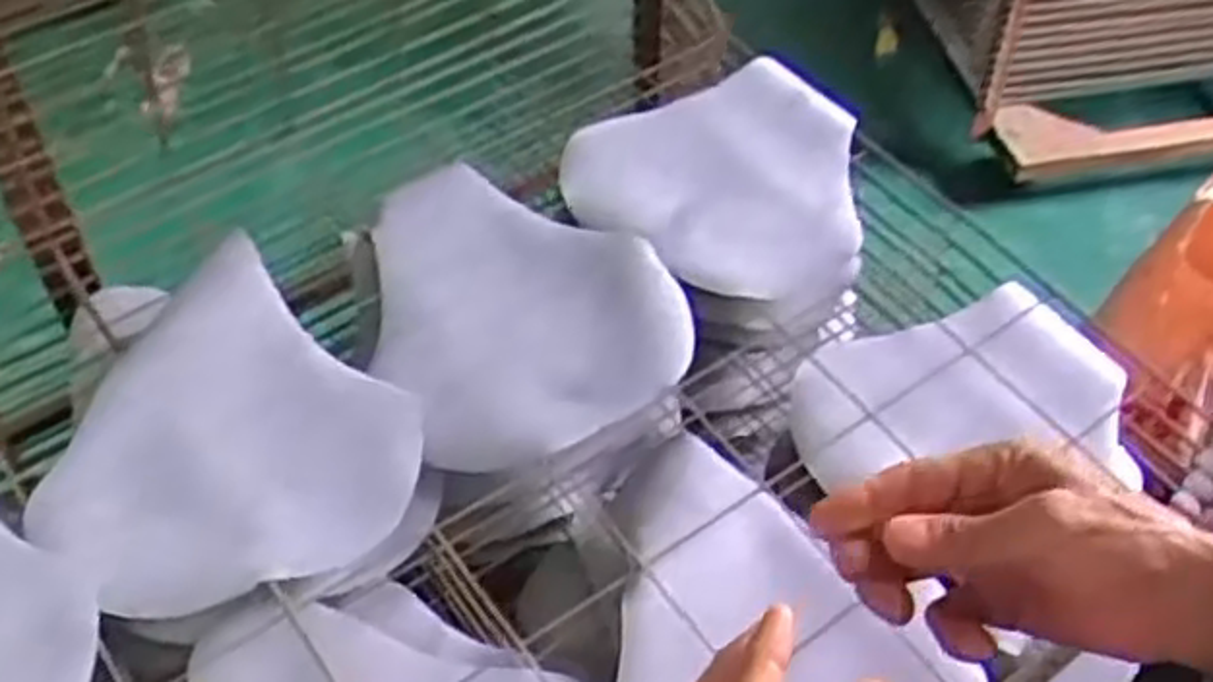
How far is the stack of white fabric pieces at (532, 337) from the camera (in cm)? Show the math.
Edge pixels: (380, 322), (693, 322)
Actual span: about 23.2 cm
Span in the image = 693 - 380 = 313 px
Focal length: about 1240 px
Depth = focal length * actual span / span in the image = 1240 * 23.2 / 313 = 91.9 cm
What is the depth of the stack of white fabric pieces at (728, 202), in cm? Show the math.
Edge pixels: (559, 185), (852, 187)
Actual span: about 23.9 cm
Span in the image = sqrt((852 - 559)^2 + (187 - 185)^2) = 293 px
Depth = focal length * actual span / span in the image = 1240 * 23.9 / 293 = 101.1 cm
